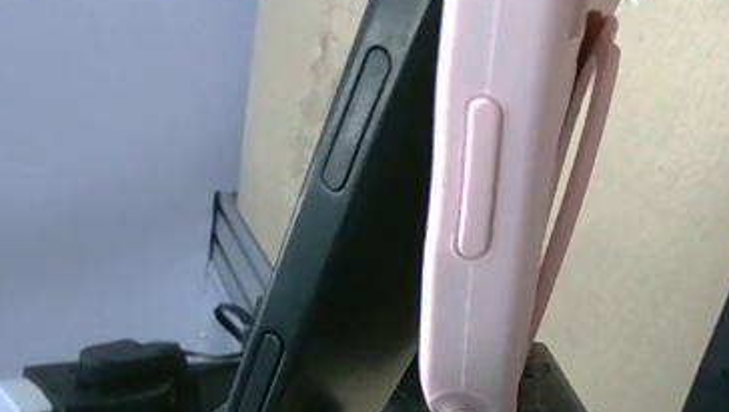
Q1. What is the distance between the pink phone case located at <513, 79> and the spot at pixel <181, 55>, measured point to point?
A1. approx. 26.5 inches

Q2. Which is nearer to the camera, would you say: the spot at pixel <53, 351> or the spot at pixel <639, 123>?
A2. the spot at pixel <639, 123>

Q3. Estimate how far from the lens the pink phone case located at <513, 79> is.
A3. approx. 3.3 inches

Q4. Kindly provide the distance between the spot at pixel <205, 287> and the spot at pixel <117, 201>.
A4. approx. 4.3 inches

